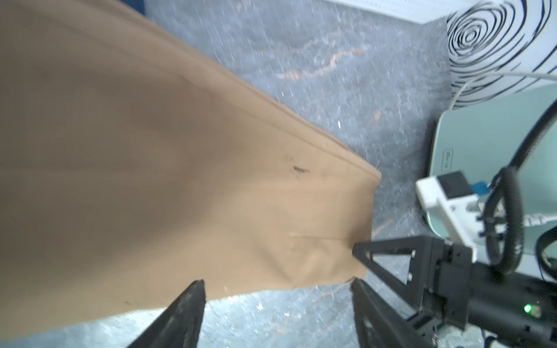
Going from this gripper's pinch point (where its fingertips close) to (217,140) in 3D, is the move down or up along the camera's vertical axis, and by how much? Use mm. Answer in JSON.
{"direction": "up", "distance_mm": 85}

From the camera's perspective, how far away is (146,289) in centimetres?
17.7

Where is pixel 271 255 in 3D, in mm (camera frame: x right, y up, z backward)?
(-7, -90, -231)

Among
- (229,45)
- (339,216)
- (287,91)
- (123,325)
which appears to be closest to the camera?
(123,325)

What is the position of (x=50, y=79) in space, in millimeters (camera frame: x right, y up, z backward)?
(-174, 68, -149)

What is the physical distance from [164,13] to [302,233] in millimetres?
267

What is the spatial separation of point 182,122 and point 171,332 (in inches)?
6.74

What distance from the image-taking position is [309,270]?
0.827 feet

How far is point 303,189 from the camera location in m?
0.252

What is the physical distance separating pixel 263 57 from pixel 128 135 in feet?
0.538

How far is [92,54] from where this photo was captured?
16.1 cm

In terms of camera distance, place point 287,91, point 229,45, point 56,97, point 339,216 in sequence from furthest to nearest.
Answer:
1. point 339,216
2. point 287,91
3. point 229,45
4. point 56,97

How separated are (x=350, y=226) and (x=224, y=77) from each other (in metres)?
0.247

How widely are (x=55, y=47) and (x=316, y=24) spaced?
27.5 cm

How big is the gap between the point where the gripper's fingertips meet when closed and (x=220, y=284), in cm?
13.8

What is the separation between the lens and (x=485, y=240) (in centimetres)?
19.7

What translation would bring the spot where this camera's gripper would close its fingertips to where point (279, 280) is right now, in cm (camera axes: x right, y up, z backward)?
(0.4, -6.9, -14.0)

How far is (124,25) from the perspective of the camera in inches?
6.72

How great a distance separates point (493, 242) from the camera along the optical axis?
7.43 inches

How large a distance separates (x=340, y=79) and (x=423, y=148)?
0.224 metres

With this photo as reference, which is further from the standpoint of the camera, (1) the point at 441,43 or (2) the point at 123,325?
(1) the point at 441,43

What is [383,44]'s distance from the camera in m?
0.326

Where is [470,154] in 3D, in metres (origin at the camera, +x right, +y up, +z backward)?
(0.303, 0.030, -0.304)

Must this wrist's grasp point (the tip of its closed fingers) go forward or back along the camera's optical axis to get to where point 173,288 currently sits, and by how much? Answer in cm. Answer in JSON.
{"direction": "forward", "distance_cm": 9.0}

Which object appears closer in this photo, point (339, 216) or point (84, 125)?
point (84, 125)

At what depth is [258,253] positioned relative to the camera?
22.5 centimetres

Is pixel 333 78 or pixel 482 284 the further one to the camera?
pixel 333 78
